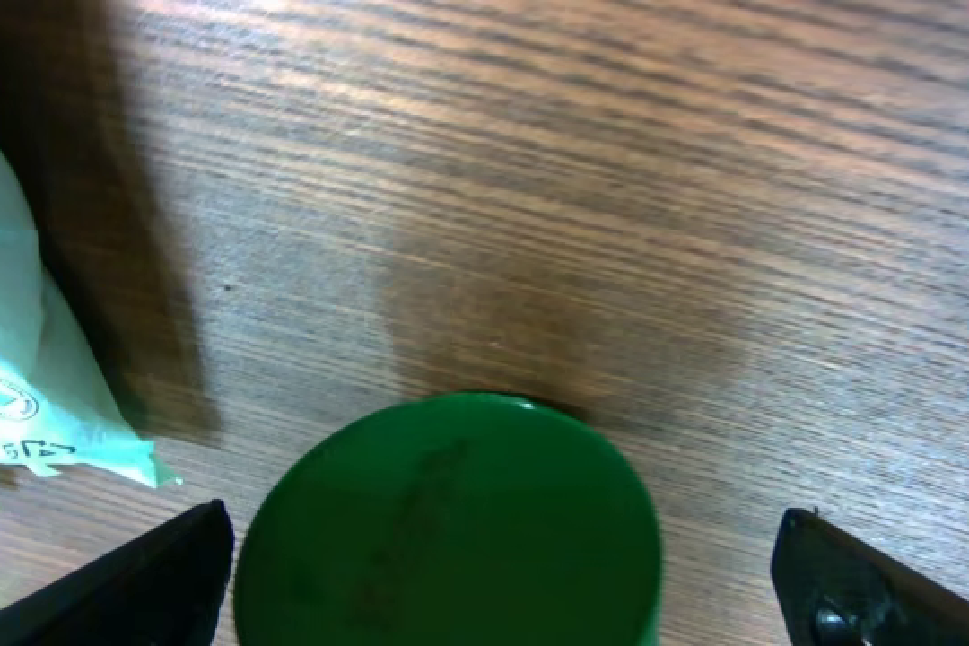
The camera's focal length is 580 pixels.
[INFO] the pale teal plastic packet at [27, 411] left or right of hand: left
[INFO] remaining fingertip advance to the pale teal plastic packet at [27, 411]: 0.7 inches
